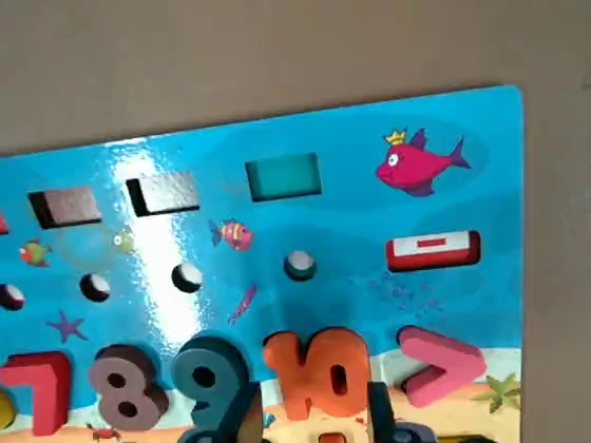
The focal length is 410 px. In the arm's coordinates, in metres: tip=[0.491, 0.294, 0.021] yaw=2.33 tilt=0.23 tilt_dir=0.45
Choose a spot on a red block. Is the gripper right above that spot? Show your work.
Red block: pixel (45, 371)
Where the gripper would land: (319, 382)
Offset right in the picture ≈ -0.117 m
Offset up in the picture ≈ 0.000 m
Picture right, in the arm's axes = (cos(yaw), sin(yaw)) = (cos(2.33), sin(2.33)) = (-0.688, 0.725)
Picture up, in the arm's axes = (-sin(yaw), cos(yaw)) = (-0.725, -0.688)
Move = offset right × picture right + offset up × picture up = -0.117 × (-0.688, 0.725) + 0.000 × (-0.725, -0.688) = (0.080, -0.085) m
Target = tip + move = (0.491, 0.294) + (0.080, -0.085) = (0.571, 0.209) m
Length of the move = √(0.080² + (-0.085)²) = 0.117 m
Lined up (within 0.02 m)? 0.117 ≥ 0.02, so no
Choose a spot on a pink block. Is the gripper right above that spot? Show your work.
Pink block: pixel (458, 363)
Where the gripper would land: (319, 382)
Offset right in the picture ≈ 0.054 m
Offset up in the picture ≈ 0.009 m
Picture right, in the arm's axes = (cos(yaw), sin(yaw)) = (cos(2.33), sin(2.33)) = (-0.688, 0.725)
Picture up, in the arm's axes = (-sin(yaw), cos(yaw)) = (-0.725, -0.688)
Move = offset right × picture right + offset up × picture up = 0.054 × (-0.688, 0.725) + 0.009 × (-0.725, -0.688) = (-0.044, 0.033) m
Target = tip + move = (0.491, 0.294) + (-0.044, 0.033) = (0.447, 0.327) m
Length of the move = √((-0.044)² + 0.033²) = 0.055 m
Lined up (within 0.02 m)? 0.055 ≥ 0.02, so no
